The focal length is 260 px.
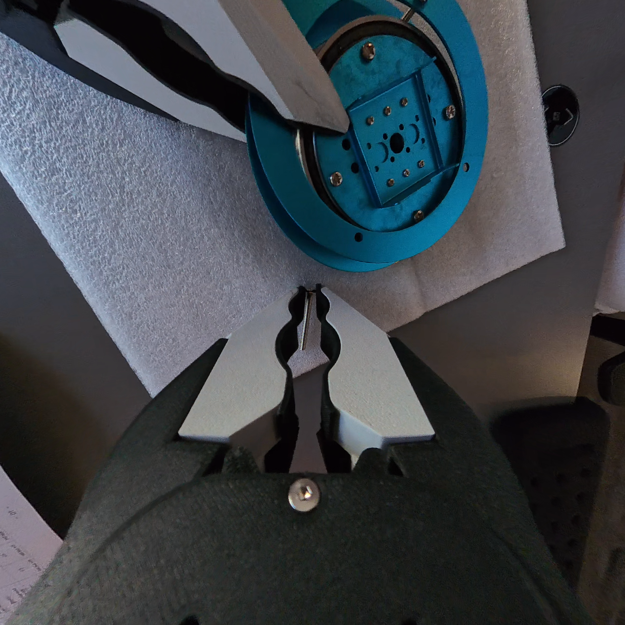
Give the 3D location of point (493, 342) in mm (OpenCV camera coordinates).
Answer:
(132, 22, 192)

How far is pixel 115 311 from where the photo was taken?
0.14 meters

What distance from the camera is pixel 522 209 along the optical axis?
0.17 m

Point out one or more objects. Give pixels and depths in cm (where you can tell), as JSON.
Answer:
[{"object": "long thin screw", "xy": [305, 321]}, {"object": "dark table", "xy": [473, 355], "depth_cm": 19.1}, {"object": "assembly", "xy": [439, 209], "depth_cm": 13.7}, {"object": "printed paper sheet", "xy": [20, 558], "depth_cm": 14.5}]

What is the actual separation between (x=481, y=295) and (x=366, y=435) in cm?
16.2

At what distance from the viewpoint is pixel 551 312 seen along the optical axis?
197 millimetres

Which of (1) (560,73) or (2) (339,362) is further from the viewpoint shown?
(1) (560,73)

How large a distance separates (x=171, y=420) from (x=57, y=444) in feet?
0.46

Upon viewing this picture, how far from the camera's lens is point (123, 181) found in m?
0.13

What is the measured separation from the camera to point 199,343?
0.15 m

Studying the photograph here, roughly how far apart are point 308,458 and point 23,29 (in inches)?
9.46

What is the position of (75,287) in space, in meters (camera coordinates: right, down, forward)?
(-0.120, -0.013, 0.133)

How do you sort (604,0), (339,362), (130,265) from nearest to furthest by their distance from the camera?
1. (339,362)
2. (130,265)
3. (604,0)

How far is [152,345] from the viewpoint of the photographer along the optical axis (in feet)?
0.48

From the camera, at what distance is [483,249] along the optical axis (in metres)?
0.17

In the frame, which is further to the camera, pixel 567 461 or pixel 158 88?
pixel 567 461

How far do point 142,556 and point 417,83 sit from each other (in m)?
0.18

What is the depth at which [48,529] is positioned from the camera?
0.472 ft
